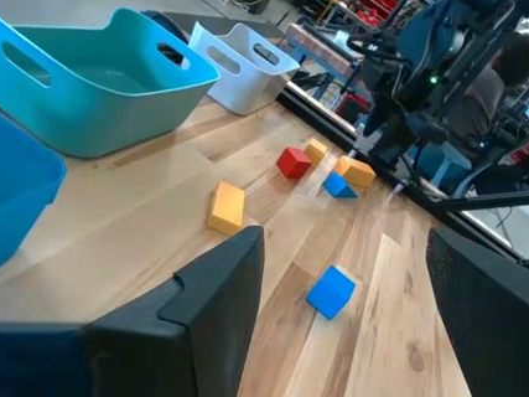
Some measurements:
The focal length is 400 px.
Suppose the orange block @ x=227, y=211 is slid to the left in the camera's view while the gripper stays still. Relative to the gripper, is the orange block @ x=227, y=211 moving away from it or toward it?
Away from it
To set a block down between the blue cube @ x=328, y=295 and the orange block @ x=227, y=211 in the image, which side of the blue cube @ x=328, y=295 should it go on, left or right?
Left
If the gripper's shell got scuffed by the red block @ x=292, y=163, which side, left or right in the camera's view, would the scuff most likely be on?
Left
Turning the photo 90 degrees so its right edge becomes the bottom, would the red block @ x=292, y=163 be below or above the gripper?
Above
